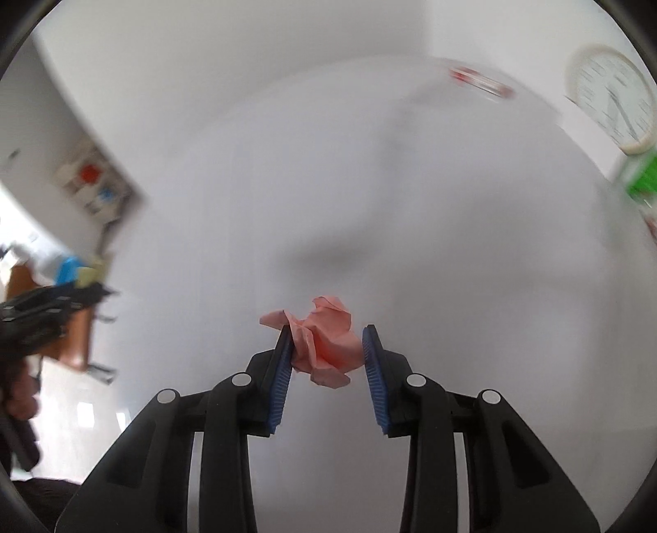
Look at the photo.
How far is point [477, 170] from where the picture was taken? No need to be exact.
29 cm
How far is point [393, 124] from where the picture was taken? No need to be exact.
36 cm
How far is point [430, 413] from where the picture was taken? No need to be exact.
6 cm
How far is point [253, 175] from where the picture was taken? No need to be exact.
35 cm
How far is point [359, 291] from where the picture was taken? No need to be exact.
24 cm
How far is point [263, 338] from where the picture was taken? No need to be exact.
23 cm
